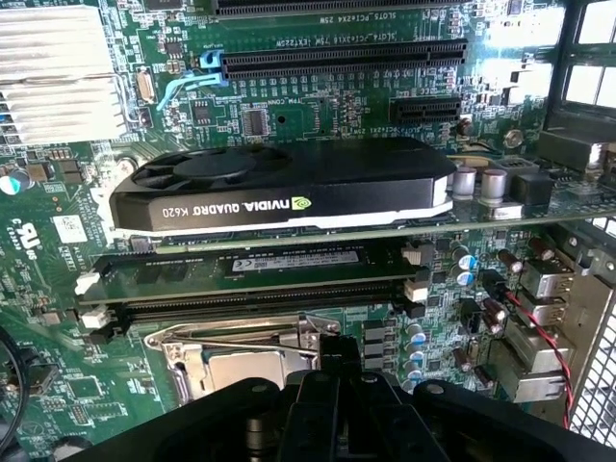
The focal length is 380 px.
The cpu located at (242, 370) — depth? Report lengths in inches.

7.9 inches

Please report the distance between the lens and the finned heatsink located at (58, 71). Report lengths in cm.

13.2 centimetres

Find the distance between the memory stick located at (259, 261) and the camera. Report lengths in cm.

16.4 centimetres

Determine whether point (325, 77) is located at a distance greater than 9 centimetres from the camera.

yes

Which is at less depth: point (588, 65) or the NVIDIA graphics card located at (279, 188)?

the NVIDIA graphics card located at (279, 188)

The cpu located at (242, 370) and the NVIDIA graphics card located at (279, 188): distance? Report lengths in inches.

5.5 inches

